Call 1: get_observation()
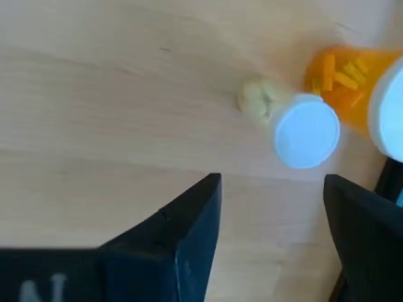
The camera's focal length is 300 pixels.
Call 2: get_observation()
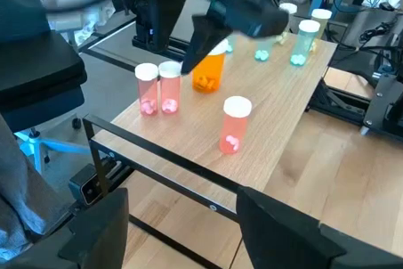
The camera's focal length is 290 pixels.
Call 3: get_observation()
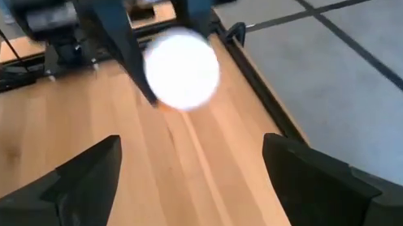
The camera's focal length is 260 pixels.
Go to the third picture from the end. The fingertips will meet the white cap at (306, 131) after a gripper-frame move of 1.3cm right, 1.7cm up and 1.2cm forward.
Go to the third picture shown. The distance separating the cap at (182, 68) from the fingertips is 6.4cm.
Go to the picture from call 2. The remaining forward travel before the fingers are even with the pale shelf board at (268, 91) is 31.0cm.
